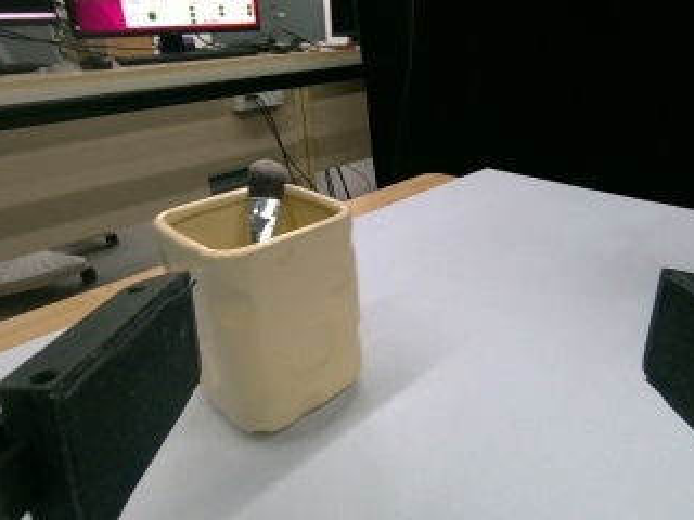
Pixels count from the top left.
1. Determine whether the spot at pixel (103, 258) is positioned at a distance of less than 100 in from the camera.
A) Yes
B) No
A)
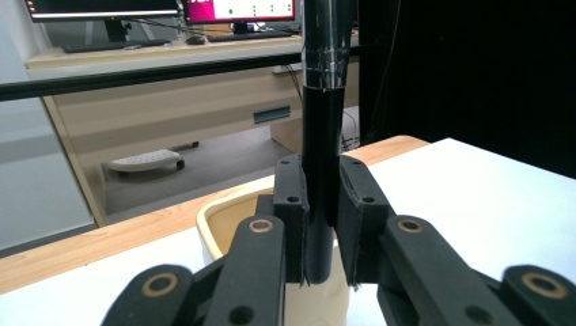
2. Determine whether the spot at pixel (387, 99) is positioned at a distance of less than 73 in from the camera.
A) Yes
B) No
A)
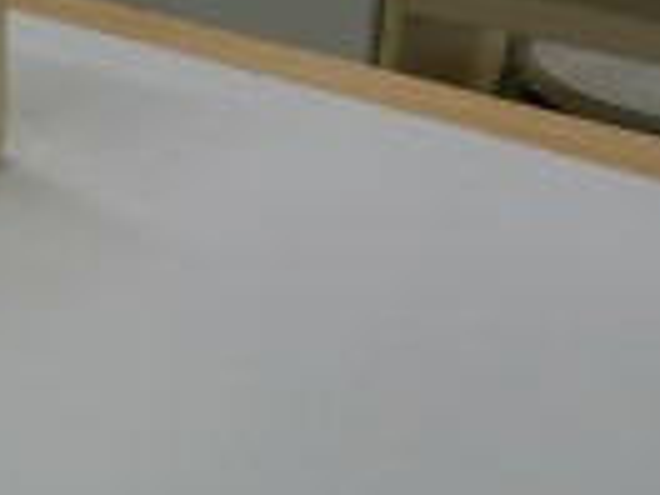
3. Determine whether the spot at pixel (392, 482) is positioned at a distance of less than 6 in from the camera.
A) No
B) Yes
A)
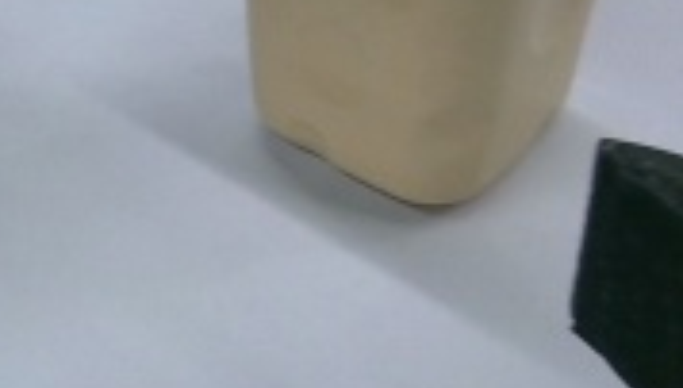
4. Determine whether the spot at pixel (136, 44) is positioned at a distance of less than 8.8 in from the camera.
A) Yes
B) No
B)
